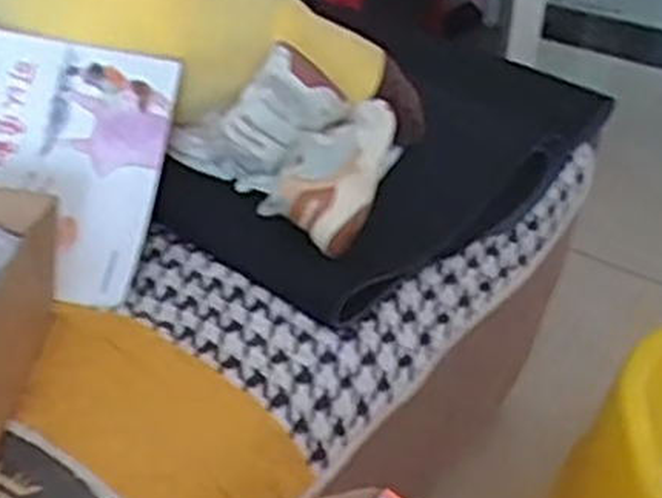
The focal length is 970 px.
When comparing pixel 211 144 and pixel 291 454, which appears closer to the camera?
pixel 291 454

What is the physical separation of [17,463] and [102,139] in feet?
1.029

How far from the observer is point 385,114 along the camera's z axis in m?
0.816

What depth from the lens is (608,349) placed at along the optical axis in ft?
5.331

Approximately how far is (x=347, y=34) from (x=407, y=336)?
0.929ft

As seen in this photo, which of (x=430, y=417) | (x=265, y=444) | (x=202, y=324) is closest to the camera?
(x=265, y=444)

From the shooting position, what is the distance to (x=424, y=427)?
107.6 centimetres

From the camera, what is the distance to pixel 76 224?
0.785 meters

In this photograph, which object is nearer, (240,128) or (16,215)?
(16,215)

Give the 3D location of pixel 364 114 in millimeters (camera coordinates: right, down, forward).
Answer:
(28, -113, 823)

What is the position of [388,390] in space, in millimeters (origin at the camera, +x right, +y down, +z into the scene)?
(44, 108, 741)

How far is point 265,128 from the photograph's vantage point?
2.579ft

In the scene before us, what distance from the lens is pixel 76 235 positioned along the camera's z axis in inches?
30.82

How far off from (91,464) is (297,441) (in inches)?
5.77

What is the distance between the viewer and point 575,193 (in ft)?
3.209

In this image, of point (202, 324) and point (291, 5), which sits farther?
point (291, 5)

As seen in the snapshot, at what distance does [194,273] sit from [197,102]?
0.219 metres

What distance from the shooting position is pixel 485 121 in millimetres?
876

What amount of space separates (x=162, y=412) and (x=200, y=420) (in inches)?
1.01

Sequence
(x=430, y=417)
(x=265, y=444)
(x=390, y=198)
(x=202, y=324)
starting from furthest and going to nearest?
(x=430, y=417), (x=390, y=198), (x=202, y=324), (x=265, y=444)

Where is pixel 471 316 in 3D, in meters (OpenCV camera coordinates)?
(0.120, 0.058, 0.833)

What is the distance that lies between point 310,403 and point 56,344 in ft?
0.623

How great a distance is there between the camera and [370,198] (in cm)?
73.6
